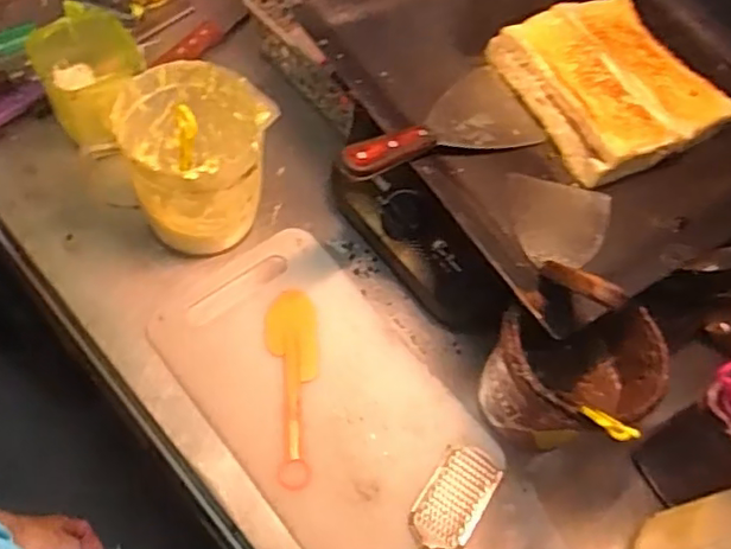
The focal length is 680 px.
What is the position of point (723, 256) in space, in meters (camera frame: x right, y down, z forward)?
(0.283, -0.013, 0.564)

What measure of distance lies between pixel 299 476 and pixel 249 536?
0.067 metres

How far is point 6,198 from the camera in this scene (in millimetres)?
699

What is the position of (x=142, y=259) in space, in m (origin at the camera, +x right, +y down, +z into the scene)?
(-0.225, -0.015, 0.672)

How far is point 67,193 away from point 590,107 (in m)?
0.521

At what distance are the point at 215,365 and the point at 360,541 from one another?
0.679 feet

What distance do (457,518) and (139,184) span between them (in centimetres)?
40.8

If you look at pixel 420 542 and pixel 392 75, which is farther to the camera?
pixel 392 75

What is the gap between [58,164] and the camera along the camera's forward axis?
71.9 cm

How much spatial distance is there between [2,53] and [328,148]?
39.1 centimetres

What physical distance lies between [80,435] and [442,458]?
104.4cm

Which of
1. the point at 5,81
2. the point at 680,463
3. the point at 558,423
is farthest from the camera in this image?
the point at 5,81

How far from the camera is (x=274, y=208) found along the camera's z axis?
729 millimetres

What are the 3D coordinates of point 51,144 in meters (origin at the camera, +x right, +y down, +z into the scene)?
(-0.344, -0.142, 0.729)

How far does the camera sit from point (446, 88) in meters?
0.635

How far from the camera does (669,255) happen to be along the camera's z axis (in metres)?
0.577

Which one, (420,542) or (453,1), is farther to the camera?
(453,1)

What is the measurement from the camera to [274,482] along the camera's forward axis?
1.930 feet

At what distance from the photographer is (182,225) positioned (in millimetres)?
630

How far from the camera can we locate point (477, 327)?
2.217ft

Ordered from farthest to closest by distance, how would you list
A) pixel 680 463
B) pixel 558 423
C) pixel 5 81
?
1. pixel 5 81
2. pixel 680 463
3. pixel 558 423

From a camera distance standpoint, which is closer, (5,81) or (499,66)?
(499,66)

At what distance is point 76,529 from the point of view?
67.8cm
